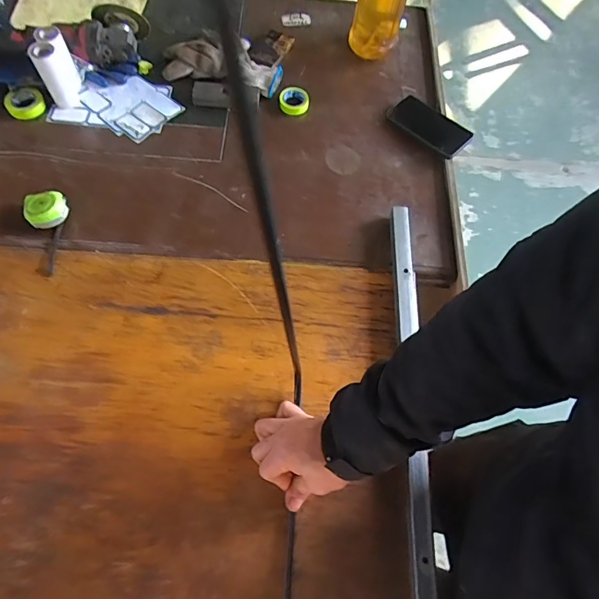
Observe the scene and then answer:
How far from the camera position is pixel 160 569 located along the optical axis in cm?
52.5

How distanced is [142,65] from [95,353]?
0.598 m

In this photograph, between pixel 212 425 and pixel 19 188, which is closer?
pixel 212 425

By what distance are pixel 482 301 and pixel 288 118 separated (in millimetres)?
611

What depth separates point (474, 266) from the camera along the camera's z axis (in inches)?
63.52

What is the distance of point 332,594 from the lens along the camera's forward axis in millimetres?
524

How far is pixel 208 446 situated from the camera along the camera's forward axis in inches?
22.96

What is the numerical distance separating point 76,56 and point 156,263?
1.528 feet

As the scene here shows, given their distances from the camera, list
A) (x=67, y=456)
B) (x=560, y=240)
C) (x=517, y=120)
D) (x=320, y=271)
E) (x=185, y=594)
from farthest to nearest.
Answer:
1. (x=517, y=120)
2. (x=320, y=271)
3. (x=67, y=456)
4. (x=185, y=594)
5. (x=560, y=240)

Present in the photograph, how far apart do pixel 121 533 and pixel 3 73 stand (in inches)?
34.14

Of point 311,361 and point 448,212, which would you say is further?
point 448,212

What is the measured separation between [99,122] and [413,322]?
26.78 inches

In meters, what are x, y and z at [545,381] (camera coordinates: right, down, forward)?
(0.181, 0.060, 0.319)

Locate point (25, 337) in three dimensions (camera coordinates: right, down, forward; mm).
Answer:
(-402, 56, 638)

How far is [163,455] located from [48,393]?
0.187m

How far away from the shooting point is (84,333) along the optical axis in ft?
2.113

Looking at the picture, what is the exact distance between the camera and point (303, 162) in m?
0.787

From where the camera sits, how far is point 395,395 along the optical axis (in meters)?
0.434

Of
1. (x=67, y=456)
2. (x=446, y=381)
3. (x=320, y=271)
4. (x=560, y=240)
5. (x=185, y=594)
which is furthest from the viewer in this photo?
(x=320, y=271)

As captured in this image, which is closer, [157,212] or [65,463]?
[65,463]

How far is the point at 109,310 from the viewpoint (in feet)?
2.162

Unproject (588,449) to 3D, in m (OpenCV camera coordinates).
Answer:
(0.152, 0.079, 0.228)

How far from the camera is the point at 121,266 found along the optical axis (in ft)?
2.248
